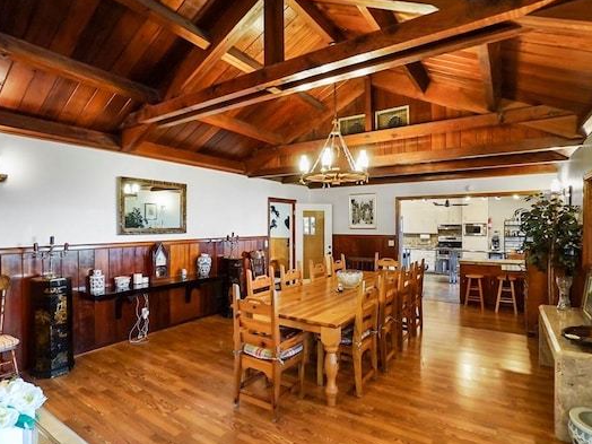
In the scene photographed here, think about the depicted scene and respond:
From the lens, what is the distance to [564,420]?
232cm

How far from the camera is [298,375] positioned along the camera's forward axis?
3.11 m

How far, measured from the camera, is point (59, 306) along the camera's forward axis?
342 centimetres

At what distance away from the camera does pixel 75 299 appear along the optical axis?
397 cm

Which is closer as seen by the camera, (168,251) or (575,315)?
(575,315)

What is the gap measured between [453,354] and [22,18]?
504cm

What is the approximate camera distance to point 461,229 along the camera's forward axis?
10.2 m

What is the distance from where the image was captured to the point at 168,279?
192 inches

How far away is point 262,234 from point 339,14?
163 inches

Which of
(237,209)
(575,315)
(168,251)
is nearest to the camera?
(575,315)

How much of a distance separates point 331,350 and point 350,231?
547cm

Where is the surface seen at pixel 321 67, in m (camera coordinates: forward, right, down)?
(2.56, 0.18, -1.12)

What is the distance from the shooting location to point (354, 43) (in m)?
2.42

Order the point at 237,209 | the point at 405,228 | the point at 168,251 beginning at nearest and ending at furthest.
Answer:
the point at 168,251 < the point at 237,209 < the point at 405,228

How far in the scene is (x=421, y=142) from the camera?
4859mm

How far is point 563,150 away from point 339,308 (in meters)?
3.75

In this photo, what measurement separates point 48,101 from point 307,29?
9.31 feet

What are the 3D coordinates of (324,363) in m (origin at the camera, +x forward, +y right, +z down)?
(3.00, 0.25, 1.23)

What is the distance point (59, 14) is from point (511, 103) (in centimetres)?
452

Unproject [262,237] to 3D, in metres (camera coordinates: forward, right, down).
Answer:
(6.82, -0.65, 0.31)

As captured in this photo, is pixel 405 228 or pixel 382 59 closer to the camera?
pixel 382 59

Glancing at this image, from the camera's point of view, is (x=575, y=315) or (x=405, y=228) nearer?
(x=575, y=315)

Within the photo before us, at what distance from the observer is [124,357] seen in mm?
3869
